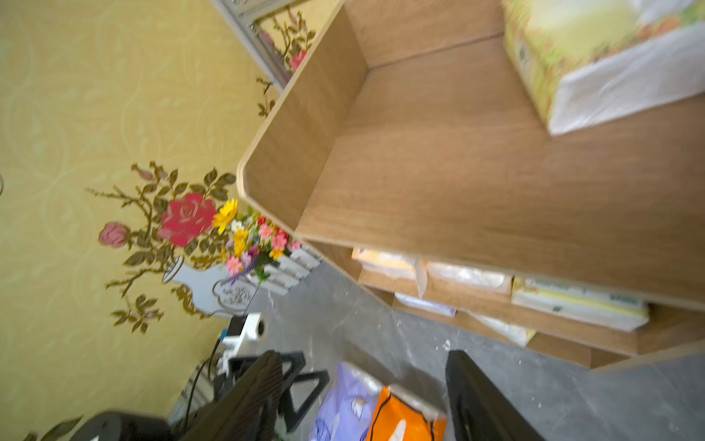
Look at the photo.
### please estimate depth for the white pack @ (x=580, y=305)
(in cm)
The z-distance from the camera to the white pack @ (x=580, y=305) is 21.6 cm.

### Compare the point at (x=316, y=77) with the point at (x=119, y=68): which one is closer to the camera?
Looking at the point at (x=316, y=77) and the point at (x=119, y=68), the camera sits closer to the point at (x=316, y=77).

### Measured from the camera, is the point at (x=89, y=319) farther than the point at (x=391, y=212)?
yes

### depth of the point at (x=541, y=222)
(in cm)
In this image, the depth of the point at (x=541, y=222) is roughly 16.4 cm.

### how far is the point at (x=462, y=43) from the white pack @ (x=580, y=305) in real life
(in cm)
Measured point to point, the white pack @ (x=580, y=305) and the point at (x=462, y=43) are 28.1 cm apart.

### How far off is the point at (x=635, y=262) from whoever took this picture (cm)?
The point at (x=635, y=262) is at a depth of 13.5 cm.

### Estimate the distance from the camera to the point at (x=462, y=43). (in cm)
In this image, the depth of the point at (x=462, y=43) is roughly 28.8 cm.

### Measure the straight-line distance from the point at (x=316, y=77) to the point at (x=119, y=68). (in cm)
The 3D distance between the point at (x=316, y=77) and the point at (x=119, y=68) comes to 44.4 cm.

